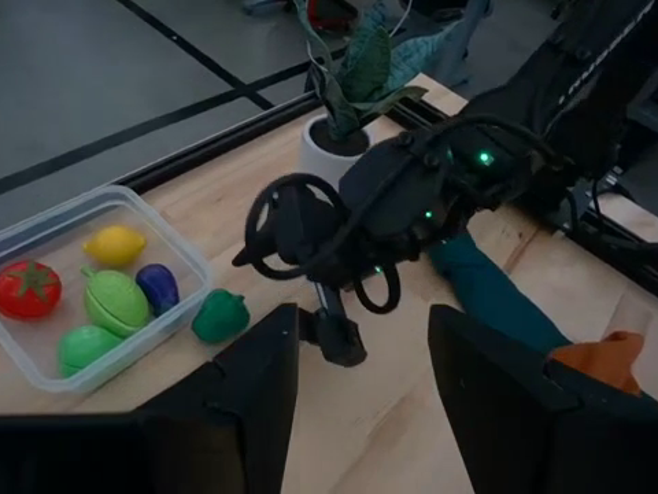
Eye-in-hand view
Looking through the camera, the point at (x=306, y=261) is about 33.4 cm away.
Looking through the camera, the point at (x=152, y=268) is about 44.8 cm away.
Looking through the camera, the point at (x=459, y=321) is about 9.3 cm away.
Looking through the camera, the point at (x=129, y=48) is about 230.7 cm away.
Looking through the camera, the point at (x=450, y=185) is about 32.9 cm away.
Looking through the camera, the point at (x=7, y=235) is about 40.5 cm away.
